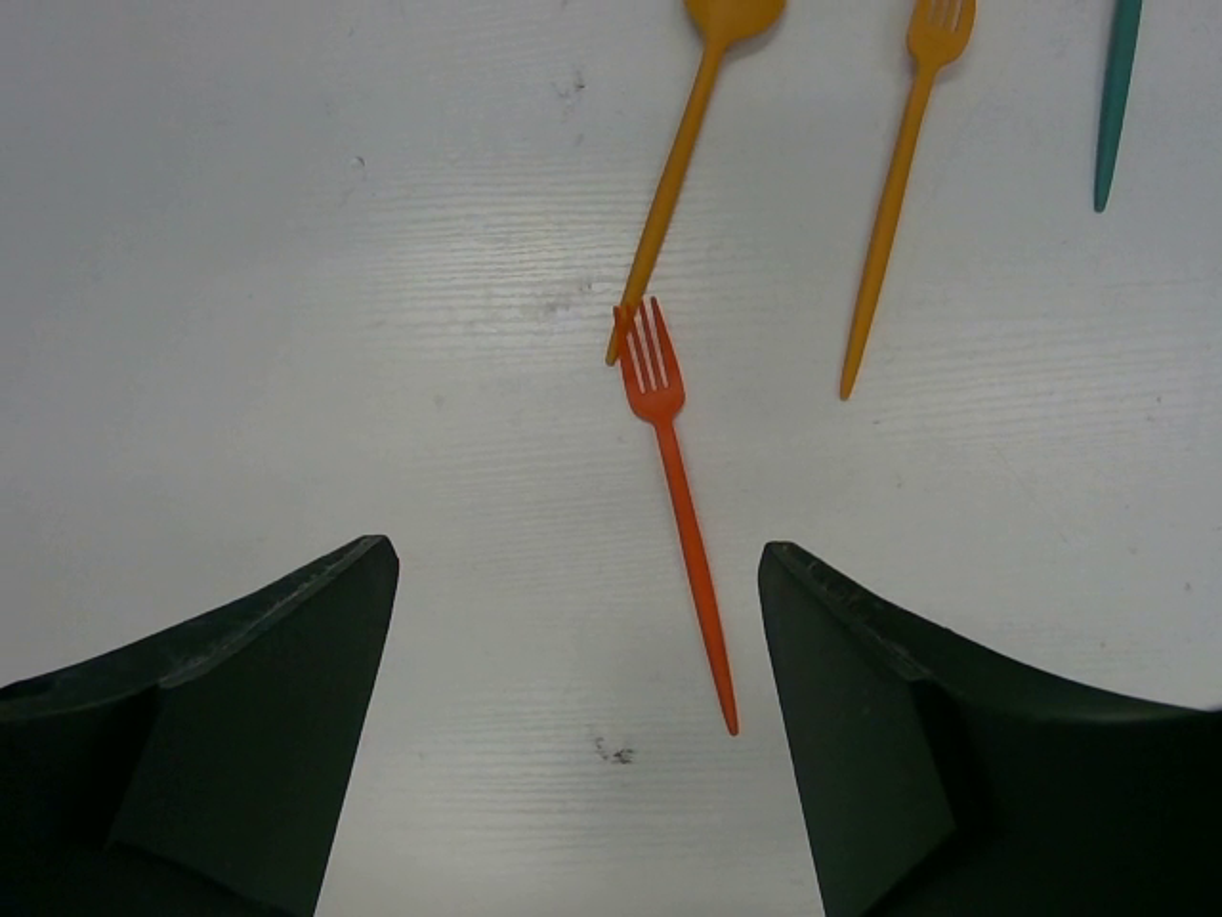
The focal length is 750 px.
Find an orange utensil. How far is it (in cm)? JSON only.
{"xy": [652, 363], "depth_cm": 29.7}
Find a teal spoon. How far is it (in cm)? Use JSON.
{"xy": [1114, 90], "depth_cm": 28.4}
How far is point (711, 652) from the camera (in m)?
0.298
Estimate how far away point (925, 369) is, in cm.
29.3
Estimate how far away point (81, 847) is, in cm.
6.4
